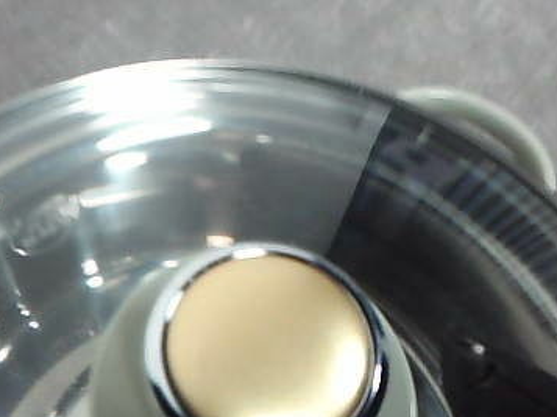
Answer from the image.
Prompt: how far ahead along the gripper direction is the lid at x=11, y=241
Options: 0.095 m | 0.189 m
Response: 0.095 m

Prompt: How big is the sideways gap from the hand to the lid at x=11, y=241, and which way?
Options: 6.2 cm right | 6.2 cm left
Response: 6.2 cm left

